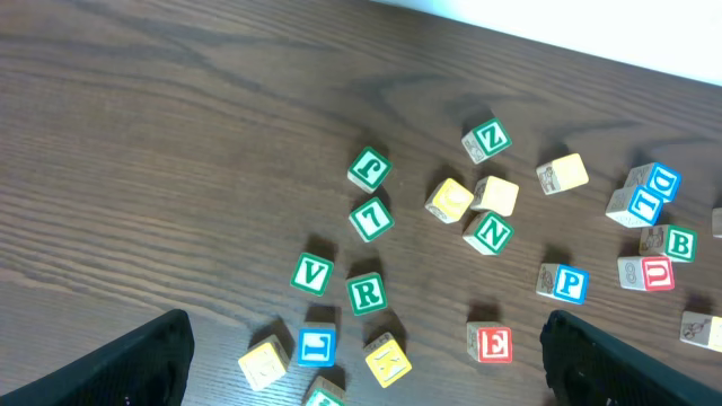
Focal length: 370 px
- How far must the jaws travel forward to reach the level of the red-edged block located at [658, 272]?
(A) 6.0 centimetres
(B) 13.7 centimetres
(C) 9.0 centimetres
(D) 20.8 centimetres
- (D)
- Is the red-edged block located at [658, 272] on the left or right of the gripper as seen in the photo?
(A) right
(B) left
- (A)
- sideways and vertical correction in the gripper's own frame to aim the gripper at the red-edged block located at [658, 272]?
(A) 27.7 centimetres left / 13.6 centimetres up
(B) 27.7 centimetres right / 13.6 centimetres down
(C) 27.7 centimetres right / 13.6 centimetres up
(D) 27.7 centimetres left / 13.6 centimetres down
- (B)
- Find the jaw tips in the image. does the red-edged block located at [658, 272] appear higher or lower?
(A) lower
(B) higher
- (B)
